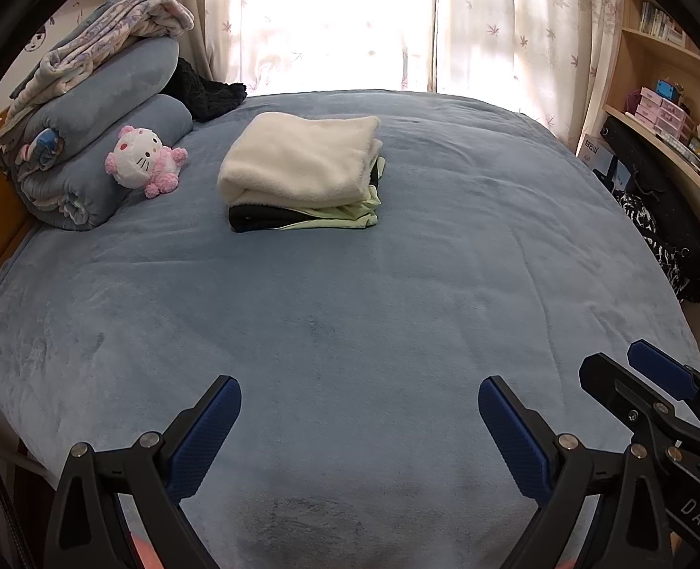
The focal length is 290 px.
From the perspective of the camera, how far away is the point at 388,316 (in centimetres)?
36.7

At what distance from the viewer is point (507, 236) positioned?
0.47 metres

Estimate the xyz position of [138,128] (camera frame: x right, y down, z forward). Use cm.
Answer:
(-53.7, -40.2, 51.5)

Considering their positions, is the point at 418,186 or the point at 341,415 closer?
the point at 341,415

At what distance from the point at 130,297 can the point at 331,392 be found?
0.37 meters

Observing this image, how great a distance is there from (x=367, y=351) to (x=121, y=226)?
63.7 cm

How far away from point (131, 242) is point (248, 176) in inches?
11.95

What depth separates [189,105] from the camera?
87.1 centimetres

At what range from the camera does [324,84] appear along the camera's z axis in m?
1.13

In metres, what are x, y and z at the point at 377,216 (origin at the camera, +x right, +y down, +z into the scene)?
(0.047, -0.118, 0.496)

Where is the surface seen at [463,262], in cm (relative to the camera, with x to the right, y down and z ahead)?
(17.7, -3.5, 43.1)

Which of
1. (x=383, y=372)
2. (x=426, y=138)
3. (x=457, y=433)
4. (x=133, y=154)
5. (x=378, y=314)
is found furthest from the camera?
(x=426, y=138)

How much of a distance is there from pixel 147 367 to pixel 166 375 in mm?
36

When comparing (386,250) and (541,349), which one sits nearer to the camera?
(541,349)

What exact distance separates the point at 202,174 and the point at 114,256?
299mm

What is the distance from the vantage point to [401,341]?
1.122ft

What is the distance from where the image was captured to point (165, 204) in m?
0.56

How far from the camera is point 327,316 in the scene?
1.204 ft

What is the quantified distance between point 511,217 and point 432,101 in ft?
2.54

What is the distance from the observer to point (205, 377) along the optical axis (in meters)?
0.30

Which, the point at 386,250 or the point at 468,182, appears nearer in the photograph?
the point at 386,250

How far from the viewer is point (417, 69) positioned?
1.04 meters

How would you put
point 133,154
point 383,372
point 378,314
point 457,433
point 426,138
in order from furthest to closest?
point 426,138
point 133,154
point 378,314
point 383,372
point 457,433
